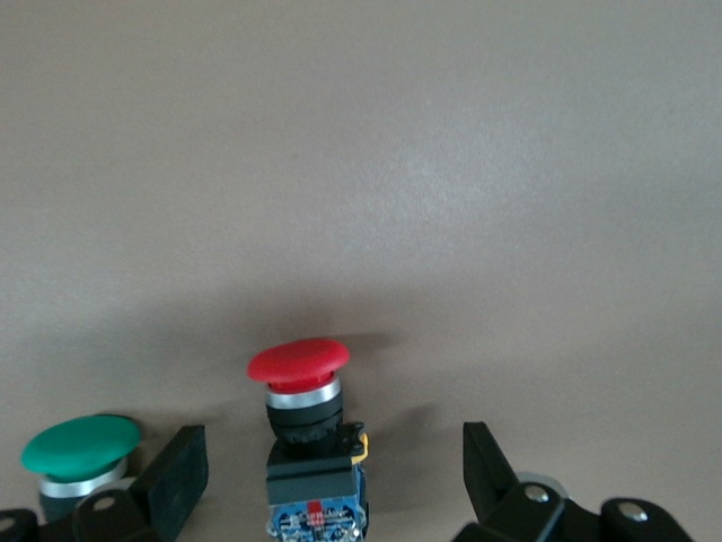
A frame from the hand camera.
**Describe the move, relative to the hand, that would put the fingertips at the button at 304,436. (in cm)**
left by 1.2 centimetres / down by 0.2 centimetres / forward by 0.1 centimetres

